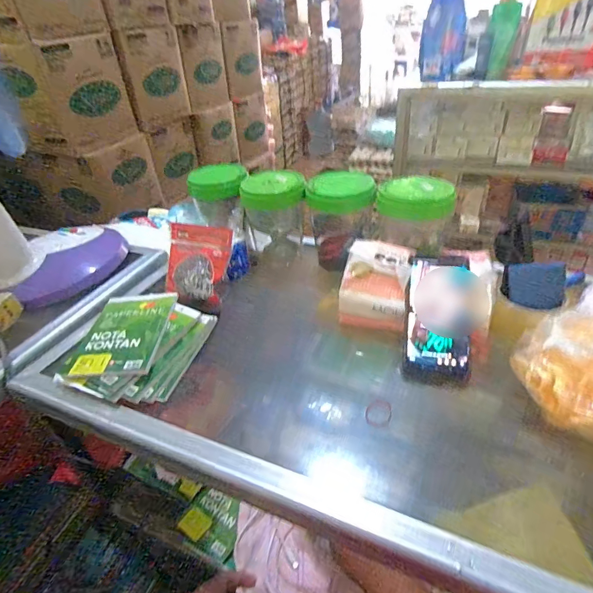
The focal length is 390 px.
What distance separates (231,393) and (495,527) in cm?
45.7

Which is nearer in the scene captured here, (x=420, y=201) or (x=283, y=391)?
(x=420, y=201)

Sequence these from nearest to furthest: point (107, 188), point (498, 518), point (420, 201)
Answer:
point (420, 201) < point (498, 518) < point (107, 188)

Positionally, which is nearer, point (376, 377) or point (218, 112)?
point (376, 377)

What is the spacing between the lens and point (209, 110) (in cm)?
166.4

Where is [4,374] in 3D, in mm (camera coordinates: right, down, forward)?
(-398, 107, 528)

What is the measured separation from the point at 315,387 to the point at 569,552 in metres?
0.413

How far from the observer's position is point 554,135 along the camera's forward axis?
126.0 cm

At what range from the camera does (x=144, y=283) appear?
69.5 cm

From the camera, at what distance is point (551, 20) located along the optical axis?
100.7 centimetres

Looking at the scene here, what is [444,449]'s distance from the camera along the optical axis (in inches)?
24.93

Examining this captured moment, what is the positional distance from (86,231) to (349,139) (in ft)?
7.297

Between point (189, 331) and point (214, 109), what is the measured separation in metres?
1.450

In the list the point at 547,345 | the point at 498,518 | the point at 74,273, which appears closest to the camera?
the point at 547,345

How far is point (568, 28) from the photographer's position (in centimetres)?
99.8

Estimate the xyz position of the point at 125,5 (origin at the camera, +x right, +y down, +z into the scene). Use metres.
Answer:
(-0.531, -0.905, 1.204)

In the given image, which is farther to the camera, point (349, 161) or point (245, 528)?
point (349, 161)

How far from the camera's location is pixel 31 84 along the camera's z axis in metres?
1.063

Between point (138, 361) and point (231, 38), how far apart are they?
1.668m

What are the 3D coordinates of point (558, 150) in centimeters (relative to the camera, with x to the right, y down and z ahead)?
(79.8, -44.5, 118.1)

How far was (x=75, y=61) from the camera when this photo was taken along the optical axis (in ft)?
3.735

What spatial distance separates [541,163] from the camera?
125.0 cm

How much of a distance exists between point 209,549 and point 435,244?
581 millimetres
